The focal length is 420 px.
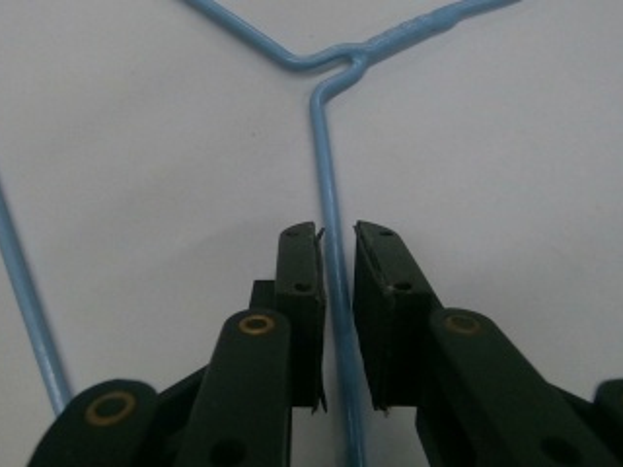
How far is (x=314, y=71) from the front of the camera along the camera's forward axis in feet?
0.43

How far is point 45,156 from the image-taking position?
122mm

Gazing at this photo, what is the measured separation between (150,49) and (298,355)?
0.366ft

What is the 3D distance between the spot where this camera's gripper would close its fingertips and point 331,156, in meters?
0.03

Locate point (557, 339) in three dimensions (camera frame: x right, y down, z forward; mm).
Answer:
(62, 27, 108)

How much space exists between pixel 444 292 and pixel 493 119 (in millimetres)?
54

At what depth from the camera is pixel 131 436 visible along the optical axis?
47 millimetres

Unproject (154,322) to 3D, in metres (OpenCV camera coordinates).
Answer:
(-0.041, 0.023, 0.109)

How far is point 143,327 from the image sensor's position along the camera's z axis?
0.11m

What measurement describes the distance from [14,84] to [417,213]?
0.429 ft

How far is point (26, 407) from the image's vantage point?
0.339 feet

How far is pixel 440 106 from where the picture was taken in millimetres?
126

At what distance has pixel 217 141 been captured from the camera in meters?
0.12

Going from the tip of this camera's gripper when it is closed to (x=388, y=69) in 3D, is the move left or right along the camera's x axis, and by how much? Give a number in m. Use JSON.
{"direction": "right", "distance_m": 0.019}

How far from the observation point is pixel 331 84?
5.01 inches

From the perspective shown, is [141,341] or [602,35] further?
[602,35]

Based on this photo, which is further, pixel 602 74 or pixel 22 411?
pixel 602 74

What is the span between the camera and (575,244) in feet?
0.38

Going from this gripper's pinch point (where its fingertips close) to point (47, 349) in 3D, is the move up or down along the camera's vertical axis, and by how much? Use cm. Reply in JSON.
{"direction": "down", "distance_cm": 2.3}

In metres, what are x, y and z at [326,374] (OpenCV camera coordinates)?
(0.003, 0.032, 0.097)

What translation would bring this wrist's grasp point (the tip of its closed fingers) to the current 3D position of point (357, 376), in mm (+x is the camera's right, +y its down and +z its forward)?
(6, 25, -17)

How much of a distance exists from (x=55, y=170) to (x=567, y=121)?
0.15m

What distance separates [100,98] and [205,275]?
67 millimetres
